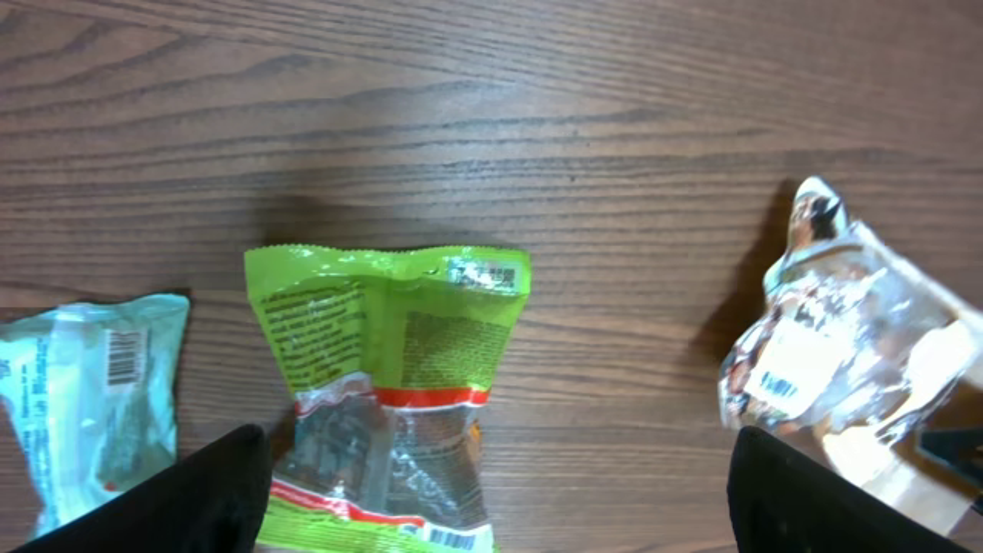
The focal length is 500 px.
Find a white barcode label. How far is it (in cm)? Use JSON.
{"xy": [125, 343], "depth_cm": 22.8}
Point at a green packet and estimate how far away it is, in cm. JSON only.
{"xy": [387, 323], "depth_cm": 24.2}
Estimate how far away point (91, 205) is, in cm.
23.4
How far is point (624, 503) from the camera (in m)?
0.334
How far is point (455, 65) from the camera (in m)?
0.252
